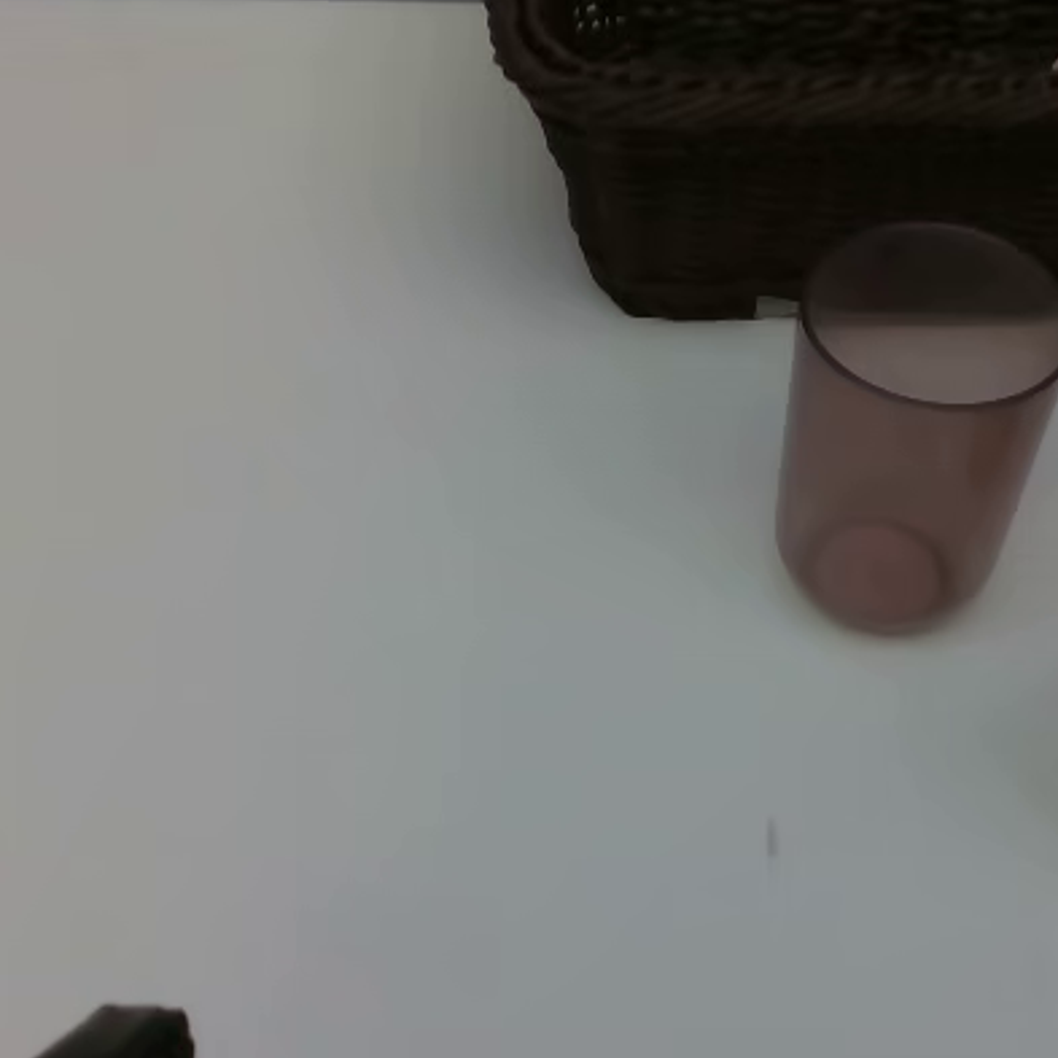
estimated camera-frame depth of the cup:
38.2 centimetres
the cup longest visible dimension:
11.1 centimetres
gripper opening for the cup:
6.4 centimetres
